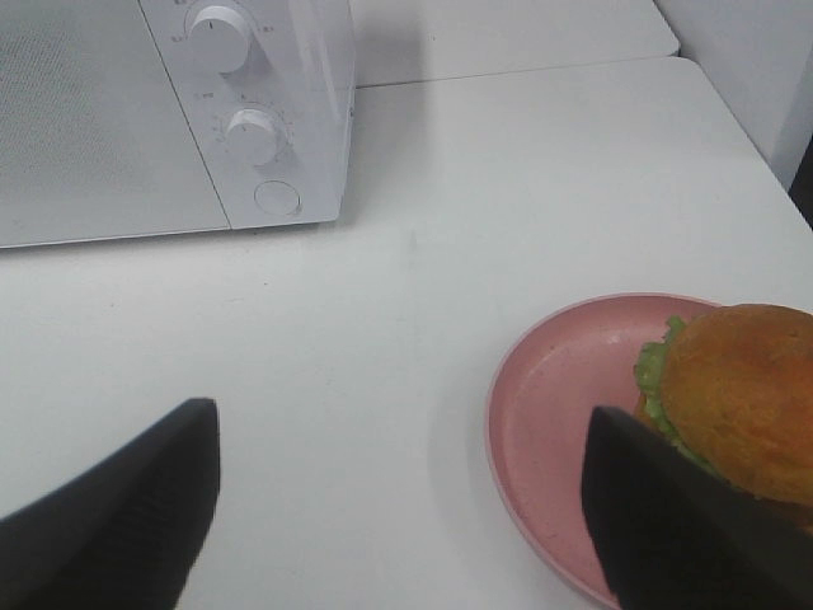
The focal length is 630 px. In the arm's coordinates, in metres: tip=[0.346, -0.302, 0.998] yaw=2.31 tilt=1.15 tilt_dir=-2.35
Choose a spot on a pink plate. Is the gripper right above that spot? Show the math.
Pink plate: pixel (559, 421)
Where the gripper would land: below the picture
Offset right in the picture: about 0.076 m
Offset up in the picture: about 0.154 m
Picture right, in the arm's axes = (cos(yaw), sin(yaw)) = (cos(2.31), sin(2.31)) = (-0.674, 0.739)
Picture up, in the arm's axes = (-sin(yaw), cos(yaw)) = (-0.739, -0.674)
Move = offset right * picture right + offset up * picture up = 0.076 * (-0.674, 0.739) + 0.154 * (-0.739, -0.674) = (-0.165, -0.048) m
Goal = tip + move = (0.346, -0.302) + (-0.165, -0.048) = (0.181, -0.350) m
Length of the move = sqrt((-0.165)^2 + (-0.048)^2) = 0.172 m
Lined up (within 0.02 m)? 0.172 >= 0.02, so no
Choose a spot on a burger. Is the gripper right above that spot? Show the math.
Burger: pixel (743, 395)
Where the gripper would land: below the picture
Offset right in the picture: about 0.127 m
Offset up in the picture: about 0.086 m
Picture right, in the arm's axes = (cos(yaw), sin(yaw)) = (cos(2.31), sin(2.31)) = (-0.674, 0.739)
Picture up, in the arm's axes = (-sin(yaw), cos(yaw)) = (-0.739, -0.674)
Move = offset right * picture right + offset up * picture up = 0.127 * (-0.674, 0.739) + 0.086 * (-0.739, -0.674) = (-0.149, 0.036) m
Goal = tip + move = (0.346, -0.302) + (-0.149, 0.036) = (0.197, -0.266) m
Length of the move = sqrt((-0.149)^2 + 0.036^2) = 0.153 m
Lined up (within 0.02 m)? 0.153 >= 0.02, so no
